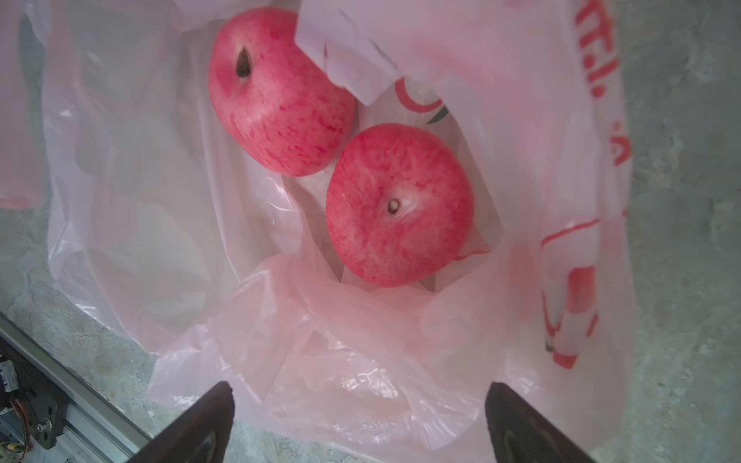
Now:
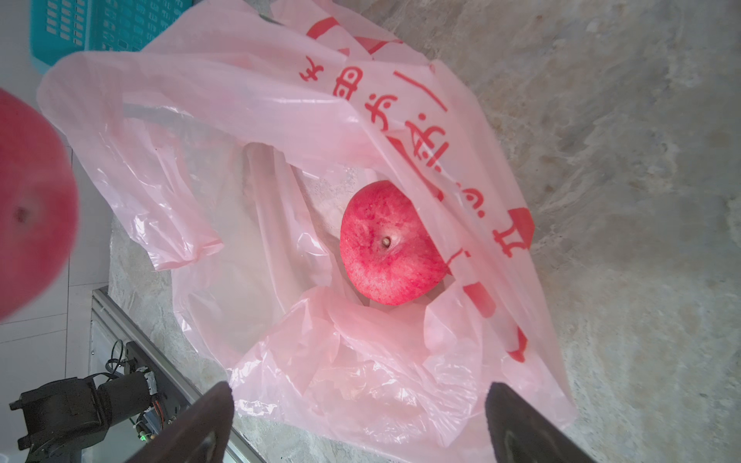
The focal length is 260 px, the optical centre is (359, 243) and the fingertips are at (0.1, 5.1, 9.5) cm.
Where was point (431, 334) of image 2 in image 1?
[431, 324]
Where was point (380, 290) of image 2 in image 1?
[380, 267]
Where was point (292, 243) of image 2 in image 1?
[250, 189]
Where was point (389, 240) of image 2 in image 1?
[399, 205]
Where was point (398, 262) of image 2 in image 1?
[412, 234]
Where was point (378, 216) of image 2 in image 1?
[395, 168]
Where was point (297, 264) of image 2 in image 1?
[255, 219]
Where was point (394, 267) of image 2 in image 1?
[405, 239]
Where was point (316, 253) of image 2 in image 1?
[281, 207]
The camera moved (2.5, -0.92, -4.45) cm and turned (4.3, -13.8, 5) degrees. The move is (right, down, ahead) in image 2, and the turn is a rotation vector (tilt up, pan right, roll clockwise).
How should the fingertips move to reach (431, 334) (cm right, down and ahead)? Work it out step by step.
Match in image 1: (431, 324)
Lens distortion: small
Without the rotation = (431, 324) rotated by (-4.3, 13.8, -5) degrees = (517, 346)
Parallax in x = 517 - 431 = 86 px
Pixels from centre = 517 - 359 = 158 px
Depth = (focal length · move right - pixels from centre · move ahead) / parallax = (260 · 2.5 - 158 · (-4.45)) / 86 = (650 - (-703.1)) / 86 = 1353.1 / 86 = 15.7 cm
Right of the camera ≈ 4.3 cm
Down from the camera ≈ 5.1 cm
From the fingertips = (right, down, depth) - fingertips = (4.3, 5.1, 15.7) - (0.1, 5.1, 9.5) = (4.2, 0.0, 6.2) cm
Between the fingers? no
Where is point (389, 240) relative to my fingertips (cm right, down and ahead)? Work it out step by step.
Match in image 1: (399, 205)
Lens distortion: small
Without the rotation = (399, 205) rotated by (-4.3, 13.8, -5) degrees = (463, 217)
Parallax in x = 463 - 389 = 74 px
Pixels from centre = 463 - 359 = 104 px
Depth = (focal length · move right - pixels from centre · move ahead) / parallax = (260 · 2.5 - 104 · (-4.45)) / 74 = (650 - (-462.8)) / 74 = 1112.8 / 74 = 15.0 cm
Right of the camera = (x - centre x) · depth / focal length = (389 - 359) · 15.0 / 260 = 1.7 cm
Down from the camera = (y - centre y) · depth / focal length = (240 - 243) · 15.0 / 260 = -0.2 cm
From the fingertips = (right, down, depth) - fingertips = (1.7, -0.2, 15.0) - (0.1, 5.1, 9.5) = (1.6, -5.3, 5.5) cm
Between the fingers? no
